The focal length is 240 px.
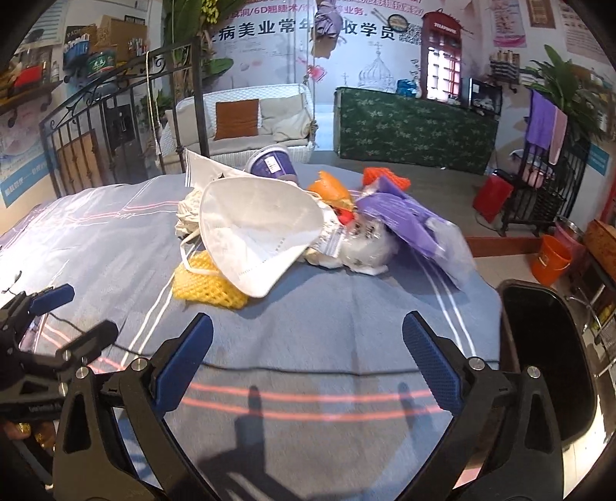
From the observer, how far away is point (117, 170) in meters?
0.979

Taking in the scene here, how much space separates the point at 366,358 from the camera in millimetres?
162

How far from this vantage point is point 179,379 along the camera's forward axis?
0.069 metres

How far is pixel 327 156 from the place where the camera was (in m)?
2.301

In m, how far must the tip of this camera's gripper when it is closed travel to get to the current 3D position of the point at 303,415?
0.071

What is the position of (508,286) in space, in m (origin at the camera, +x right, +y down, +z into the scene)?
(0.331, 0.061, 0.291)

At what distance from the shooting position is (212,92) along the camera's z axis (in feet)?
5.033

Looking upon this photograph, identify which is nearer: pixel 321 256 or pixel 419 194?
pixel 321 256

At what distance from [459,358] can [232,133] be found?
6.486ft

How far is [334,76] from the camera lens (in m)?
2.030

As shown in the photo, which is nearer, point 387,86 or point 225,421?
point 225,421

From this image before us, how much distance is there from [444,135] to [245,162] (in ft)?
6.566

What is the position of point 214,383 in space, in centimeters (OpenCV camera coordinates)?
(-6.9, 9.6, 14.0)

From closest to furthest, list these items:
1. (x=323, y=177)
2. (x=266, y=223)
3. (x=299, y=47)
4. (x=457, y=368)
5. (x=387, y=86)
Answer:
(x=457, y=368) < (x=266, y=223) < (x=323, y=177) < (x=299, y=47) < (x=387, y=86)

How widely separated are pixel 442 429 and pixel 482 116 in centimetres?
293.8

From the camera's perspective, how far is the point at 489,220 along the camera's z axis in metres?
1.306

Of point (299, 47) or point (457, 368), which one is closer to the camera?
point (457, 368)

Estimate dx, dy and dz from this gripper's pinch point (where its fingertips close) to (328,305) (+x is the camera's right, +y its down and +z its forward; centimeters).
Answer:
(1.5, 1.3, 8.1)

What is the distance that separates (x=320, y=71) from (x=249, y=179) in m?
2.554

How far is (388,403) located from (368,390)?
0.057ft

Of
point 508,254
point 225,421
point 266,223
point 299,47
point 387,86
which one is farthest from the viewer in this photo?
point 387,86

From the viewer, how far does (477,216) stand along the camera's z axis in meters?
1.380

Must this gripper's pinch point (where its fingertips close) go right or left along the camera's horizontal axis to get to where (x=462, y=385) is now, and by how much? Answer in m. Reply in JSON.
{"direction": "right", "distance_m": 0.048}

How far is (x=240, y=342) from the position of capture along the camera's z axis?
0.569 ft

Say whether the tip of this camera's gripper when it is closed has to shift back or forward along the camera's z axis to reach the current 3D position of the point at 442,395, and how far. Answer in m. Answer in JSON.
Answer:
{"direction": "back", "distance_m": 0.065}

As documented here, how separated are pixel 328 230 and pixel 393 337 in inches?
4.79

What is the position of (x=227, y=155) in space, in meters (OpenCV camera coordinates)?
(-0.523, -0.595, 1.352)
